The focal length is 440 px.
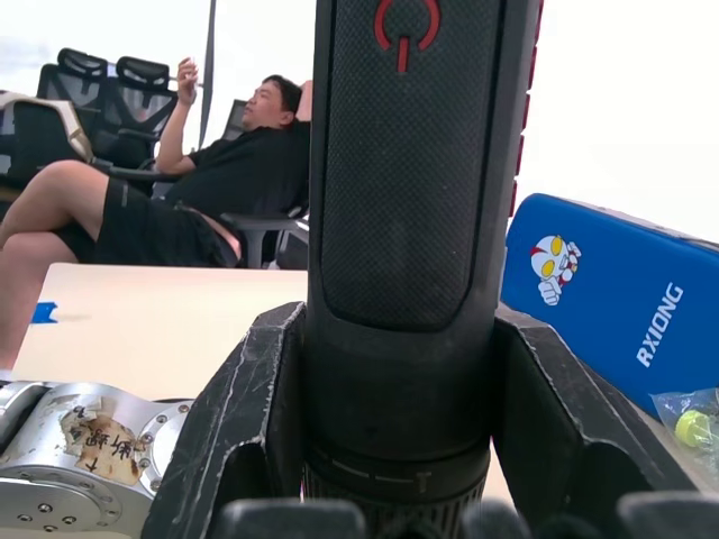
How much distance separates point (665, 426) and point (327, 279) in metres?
0.510

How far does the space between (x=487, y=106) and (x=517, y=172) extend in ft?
0.039

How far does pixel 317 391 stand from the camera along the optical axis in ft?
0.249

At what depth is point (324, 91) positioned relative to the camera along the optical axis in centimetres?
6.4

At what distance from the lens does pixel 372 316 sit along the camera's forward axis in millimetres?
68

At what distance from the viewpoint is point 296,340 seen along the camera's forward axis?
0.255 ft

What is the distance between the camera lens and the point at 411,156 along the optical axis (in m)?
0.062

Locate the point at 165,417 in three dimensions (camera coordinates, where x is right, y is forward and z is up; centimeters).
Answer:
(-9.3, 20.9, -7.2)

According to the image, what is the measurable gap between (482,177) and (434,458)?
0.046 meters

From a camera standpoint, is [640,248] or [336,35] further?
[640,248]

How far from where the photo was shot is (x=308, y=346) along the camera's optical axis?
0.076 meters

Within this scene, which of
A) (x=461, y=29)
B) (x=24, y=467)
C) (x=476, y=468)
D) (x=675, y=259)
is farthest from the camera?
(x=675, y=259)

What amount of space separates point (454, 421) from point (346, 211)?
0.039 meters

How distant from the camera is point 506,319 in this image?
0.253 feet

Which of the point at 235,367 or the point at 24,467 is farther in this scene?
the point at 24,467

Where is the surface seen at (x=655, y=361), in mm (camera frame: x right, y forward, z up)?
(323, 481, -105)

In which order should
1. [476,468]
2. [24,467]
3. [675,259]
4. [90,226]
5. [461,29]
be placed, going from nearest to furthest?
[461,29] < [476,468] < [24,467] < [675,259] < [90,226]

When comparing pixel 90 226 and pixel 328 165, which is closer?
pixel 328 165

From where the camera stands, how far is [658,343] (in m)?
0.481

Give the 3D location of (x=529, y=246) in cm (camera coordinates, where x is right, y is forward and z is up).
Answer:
(25.9, 67.9, 2.9)

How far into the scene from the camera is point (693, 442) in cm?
40.9

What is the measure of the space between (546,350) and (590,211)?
609 mm

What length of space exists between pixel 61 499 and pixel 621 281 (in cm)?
56.9
